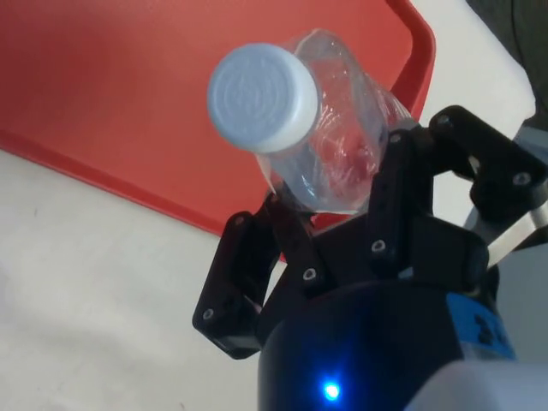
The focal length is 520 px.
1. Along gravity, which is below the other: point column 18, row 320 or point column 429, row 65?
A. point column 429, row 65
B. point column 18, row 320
B
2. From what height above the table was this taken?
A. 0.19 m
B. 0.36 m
B
